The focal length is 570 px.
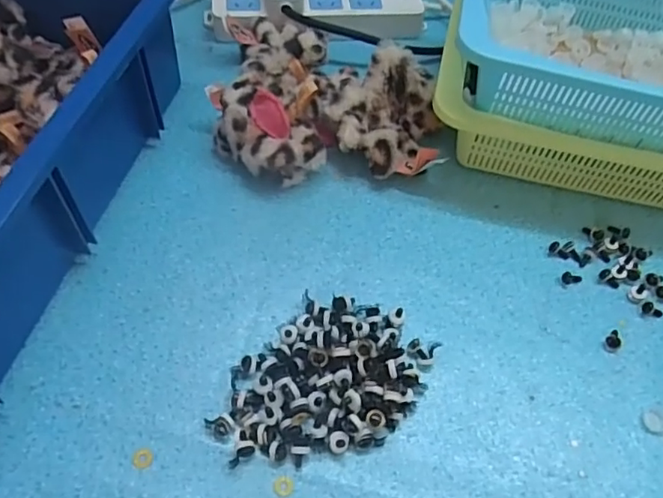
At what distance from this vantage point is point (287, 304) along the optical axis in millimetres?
423

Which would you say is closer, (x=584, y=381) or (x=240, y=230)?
(x=584, y=381)

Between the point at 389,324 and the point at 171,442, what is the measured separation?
0.164 meters

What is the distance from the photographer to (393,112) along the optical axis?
49.1 centimetres

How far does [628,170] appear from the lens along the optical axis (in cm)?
45.0

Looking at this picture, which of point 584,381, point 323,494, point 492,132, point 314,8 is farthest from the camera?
point 314,8

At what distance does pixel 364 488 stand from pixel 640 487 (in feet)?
0.586

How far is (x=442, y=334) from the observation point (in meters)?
0.413

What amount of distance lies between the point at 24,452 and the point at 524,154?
0.417 meters

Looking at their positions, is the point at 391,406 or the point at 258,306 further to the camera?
the point at 258,306

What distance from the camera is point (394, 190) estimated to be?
486 mm

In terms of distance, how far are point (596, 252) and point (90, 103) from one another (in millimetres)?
387

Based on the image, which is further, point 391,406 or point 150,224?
point 150,224

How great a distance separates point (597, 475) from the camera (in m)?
0.362

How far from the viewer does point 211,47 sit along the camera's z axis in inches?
22.21

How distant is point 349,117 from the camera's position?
471 mm

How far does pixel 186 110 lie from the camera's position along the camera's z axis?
525 millimetres

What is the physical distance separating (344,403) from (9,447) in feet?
0.687

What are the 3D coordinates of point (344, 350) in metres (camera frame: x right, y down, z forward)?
(0.009, 0.069, 0.387)

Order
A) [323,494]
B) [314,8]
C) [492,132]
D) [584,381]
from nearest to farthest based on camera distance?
[323,494]
[584,381]
[492,132]
[314,8]

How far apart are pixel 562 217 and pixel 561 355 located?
0.125 metres

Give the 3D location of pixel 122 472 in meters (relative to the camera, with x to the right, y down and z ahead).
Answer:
(-0.128, 0.138, 0.359)

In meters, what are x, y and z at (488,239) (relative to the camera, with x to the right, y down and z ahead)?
(0.127, -0.008, 0.458)
